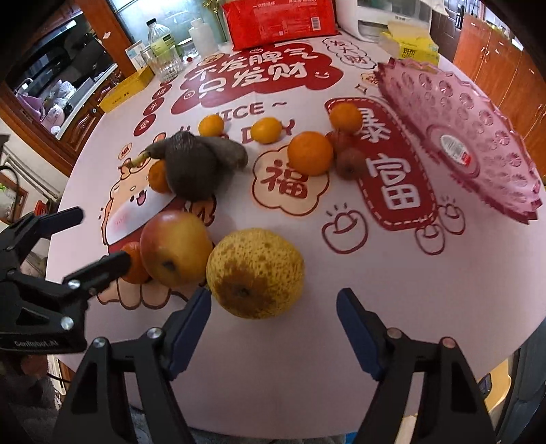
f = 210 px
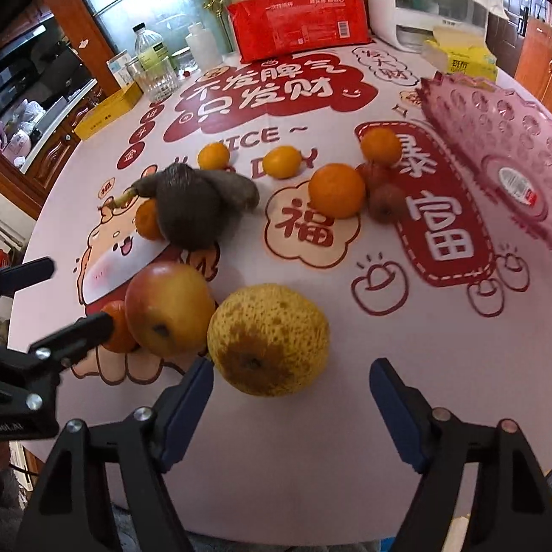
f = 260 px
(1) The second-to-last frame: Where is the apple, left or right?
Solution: Left.
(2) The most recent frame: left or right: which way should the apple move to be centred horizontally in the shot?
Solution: Right.
